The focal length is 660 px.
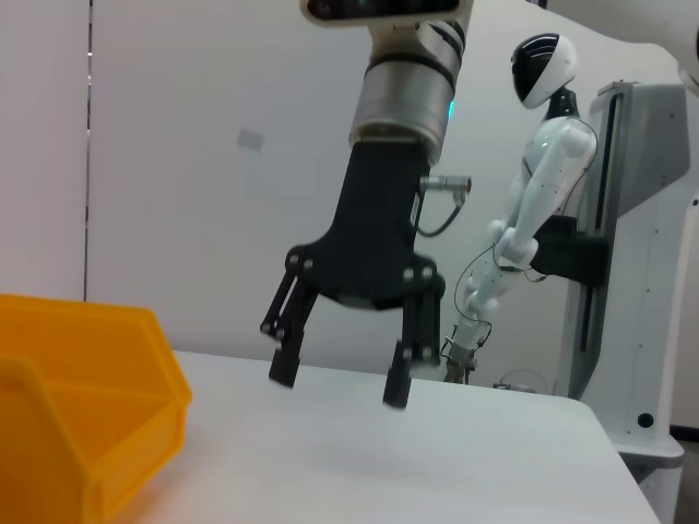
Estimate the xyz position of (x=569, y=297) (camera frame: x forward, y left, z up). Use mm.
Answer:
(2059, -699, -100)

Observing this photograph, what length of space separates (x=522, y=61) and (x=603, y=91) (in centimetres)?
23.5

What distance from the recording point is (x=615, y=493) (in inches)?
19.91

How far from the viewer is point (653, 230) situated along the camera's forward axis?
1.839m

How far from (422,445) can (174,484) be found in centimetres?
20.9

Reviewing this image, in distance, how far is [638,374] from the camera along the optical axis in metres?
1.923

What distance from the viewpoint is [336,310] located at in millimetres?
807

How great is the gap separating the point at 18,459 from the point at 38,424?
2.6 cm

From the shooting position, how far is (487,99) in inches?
96.09

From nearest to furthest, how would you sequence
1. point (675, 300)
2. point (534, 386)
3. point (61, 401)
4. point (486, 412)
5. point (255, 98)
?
point (61, 401)
point (486, 412)
point (255, 98)
point (675, 300)
point (534, 386)

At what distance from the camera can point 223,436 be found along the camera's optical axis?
561mm

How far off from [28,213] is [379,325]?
0.407 metres

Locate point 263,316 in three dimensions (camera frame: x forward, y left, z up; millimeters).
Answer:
(812, 96, -62)

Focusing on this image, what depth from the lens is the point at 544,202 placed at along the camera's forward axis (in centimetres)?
175.1

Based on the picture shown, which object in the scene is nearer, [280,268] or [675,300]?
[280,268]

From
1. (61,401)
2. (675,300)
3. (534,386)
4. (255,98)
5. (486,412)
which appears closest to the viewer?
(61,401)

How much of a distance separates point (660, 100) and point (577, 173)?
1.005 feet

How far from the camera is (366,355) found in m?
0.808

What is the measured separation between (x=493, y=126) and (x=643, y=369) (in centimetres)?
102.0

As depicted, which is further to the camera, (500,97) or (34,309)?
(500,97)

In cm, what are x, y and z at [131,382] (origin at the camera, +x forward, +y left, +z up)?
(47.4, 14.9, -8.3)

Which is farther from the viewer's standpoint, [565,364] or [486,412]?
[565,364]

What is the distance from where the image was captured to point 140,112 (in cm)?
79.9
